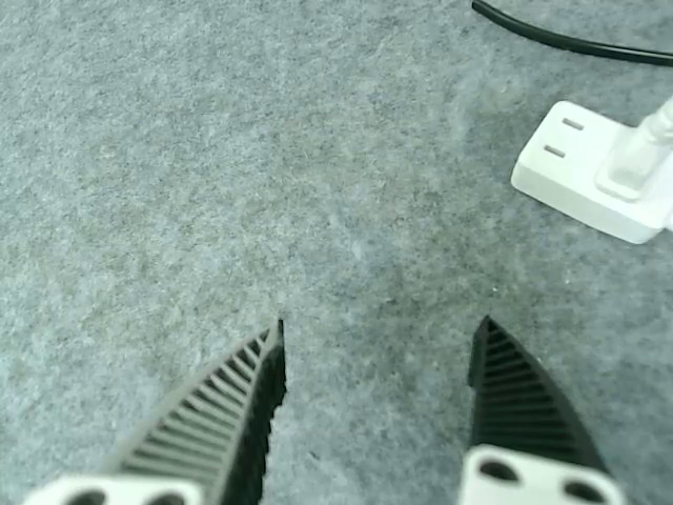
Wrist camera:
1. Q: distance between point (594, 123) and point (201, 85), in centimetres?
I get 17.9 centimetres.
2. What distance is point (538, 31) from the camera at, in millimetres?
Estimated at 197 millimetres.
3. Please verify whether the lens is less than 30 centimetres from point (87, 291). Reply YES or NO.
YES.
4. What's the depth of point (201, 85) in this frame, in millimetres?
Approximately 241 millimetres.
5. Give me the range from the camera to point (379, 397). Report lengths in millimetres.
Looks like 169 millimetres.
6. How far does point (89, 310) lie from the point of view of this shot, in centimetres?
21.2 centimetres from the camera.
